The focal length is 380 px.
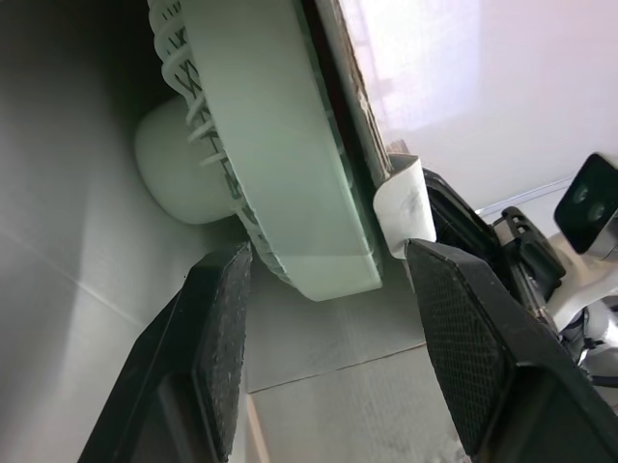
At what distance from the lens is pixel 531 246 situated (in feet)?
0.577

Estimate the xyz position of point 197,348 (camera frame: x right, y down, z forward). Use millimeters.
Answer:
(-18, 20, 63)

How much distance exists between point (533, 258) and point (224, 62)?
0.165m

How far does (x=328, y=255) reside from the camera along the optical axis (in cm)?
10.1

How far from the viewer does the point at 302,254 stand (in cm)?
10.2

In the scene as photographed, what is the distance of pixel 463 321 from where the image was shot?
70 mm

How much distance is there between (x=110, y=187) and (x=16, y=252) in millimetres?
44

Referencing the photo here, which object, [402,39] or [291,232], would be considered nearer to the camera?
[291,232]

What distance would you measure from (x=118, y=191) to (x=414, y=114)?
0.751 meters

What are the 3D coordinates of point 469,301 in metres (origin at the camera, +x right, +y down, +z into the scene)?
(0.029, 0.013, 0.069)

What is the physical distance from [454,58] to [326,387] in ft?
2.195

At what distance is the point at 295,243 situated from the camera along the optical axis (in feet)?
0.325

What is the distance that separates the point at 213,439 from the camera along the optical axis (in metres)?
0.067

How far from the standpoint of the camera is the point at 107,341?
0.096 m

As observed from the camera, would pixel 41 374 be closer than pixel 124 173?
Yes

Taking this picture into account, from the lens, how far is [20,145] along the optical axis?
9.1cm

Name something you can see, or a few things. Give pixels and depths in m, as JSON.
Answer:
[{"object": "fan", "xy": [291, 184], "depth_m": 0.090}]

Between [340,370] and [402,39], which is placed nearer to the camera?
[340,370]
